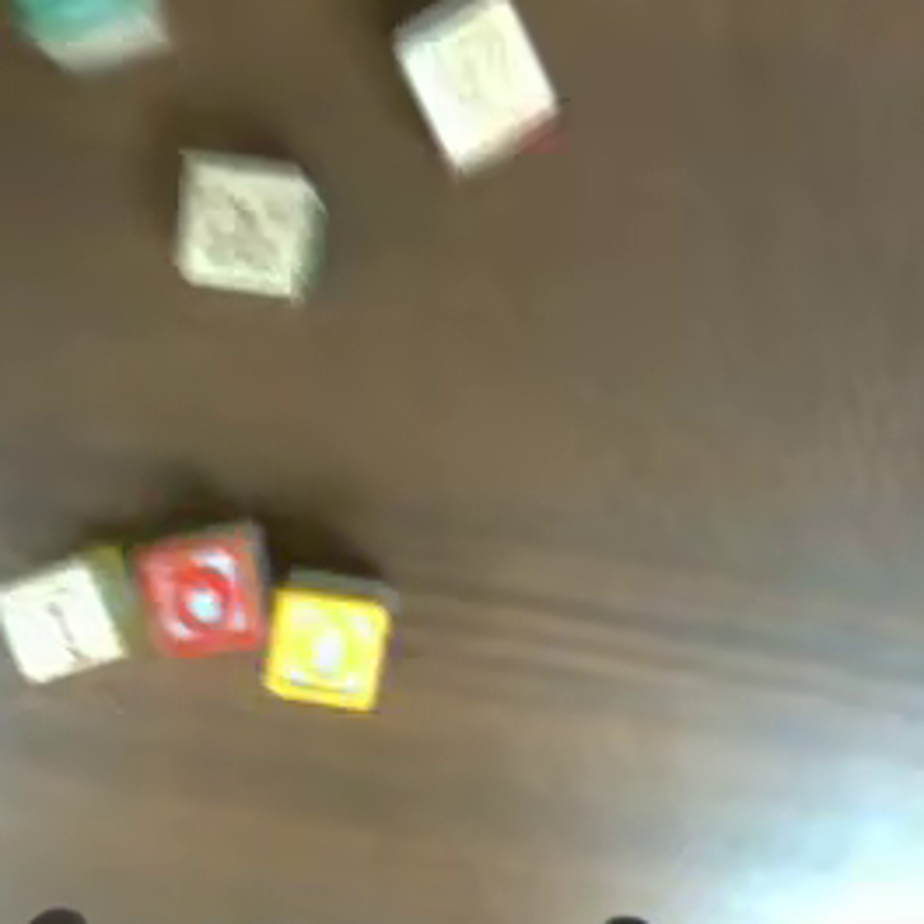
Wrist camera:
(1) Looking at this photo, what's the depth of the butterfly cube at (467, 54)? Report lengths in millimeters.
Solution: 275
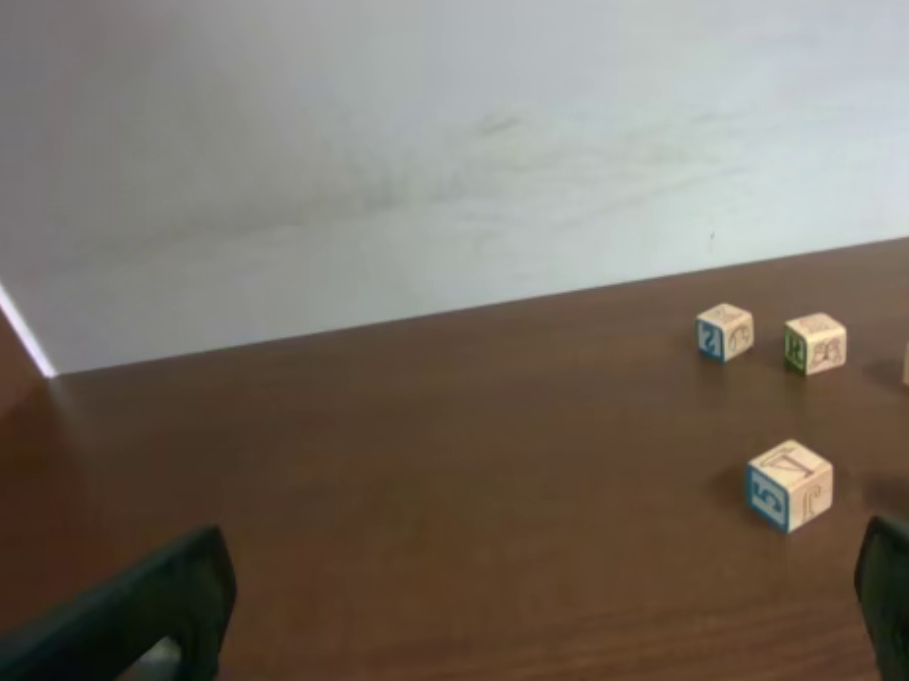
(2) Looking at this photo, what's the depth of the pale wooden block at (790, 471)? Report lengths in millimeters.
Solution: 321
